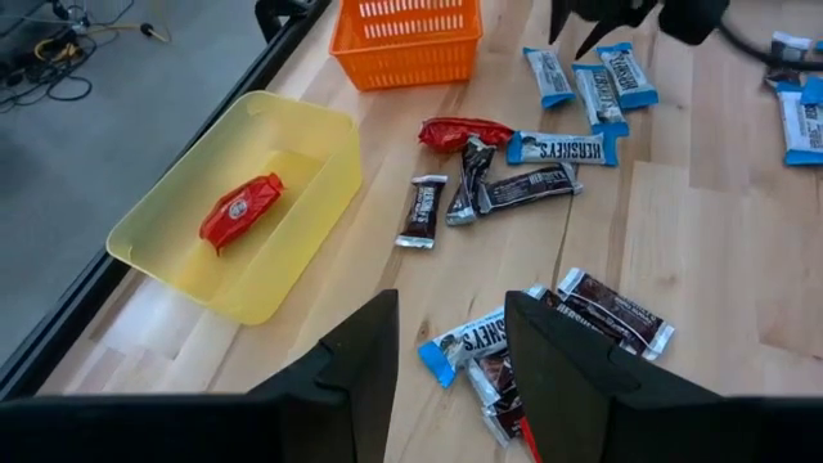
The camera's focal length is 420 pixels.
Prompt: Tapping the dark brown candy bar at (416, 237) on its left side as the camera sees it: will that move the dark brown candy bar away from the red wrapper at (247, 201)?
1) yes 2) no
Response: 1

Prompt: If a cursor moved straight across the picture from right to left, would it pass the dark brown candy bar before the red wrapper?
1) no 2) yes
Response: 2

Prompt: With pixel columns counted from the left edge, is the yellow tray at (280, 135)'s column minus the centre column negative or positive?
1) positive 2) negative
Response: 2

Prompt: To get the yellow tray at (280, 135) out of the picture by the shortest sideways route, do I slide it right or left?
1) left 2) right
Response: 1

